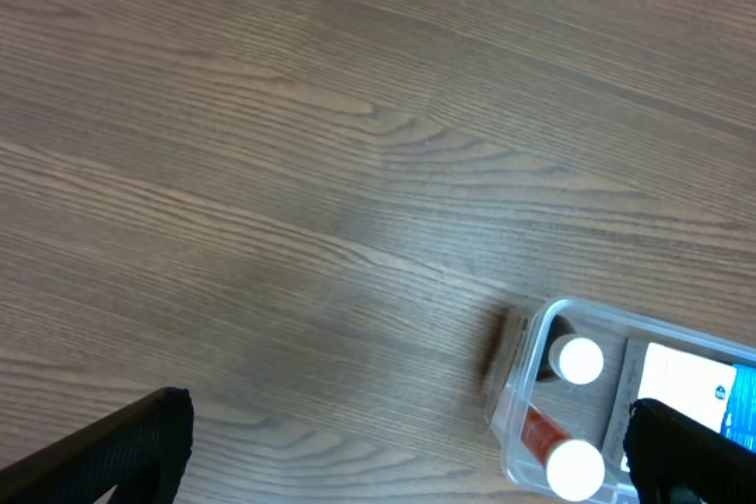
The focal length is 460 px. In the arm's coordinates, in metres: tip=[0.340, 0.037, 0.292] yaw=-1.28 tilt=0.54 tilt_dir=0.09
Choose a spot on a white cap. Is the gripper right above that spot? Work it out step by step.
White cap: pixel (576, 466)
Going straight down, the gripper lands at: (365, 316)
Offset right in the image: about 0.119 m
Offset up in the image: about -0.078 m
Image right, in the arm's axes = (cos(yaw), sin(yaw)) = (cos(-1.28), sin(-1.28)) = (0.287, -0.958)
Image up, in the arm's axes = (-sin(yaw), cos(yaw)) = (0.958, 0.287)
Move = offset right * image right + offset up * image up = 0.119 * (0.287, -0.958) + (-0.078) * (0.958, 0.287) = (-0.041, -0.136) m
Target = tip + move = (0.340, 0.037) + (-0.041, -0.136) = (0.299, -0.099) m
Length of the move = sqrt((-0.041)^2 + (-0.136)^2) = 0.142 m
Lined up (within 0.02 m)? 0.142 >= 0.02, so no
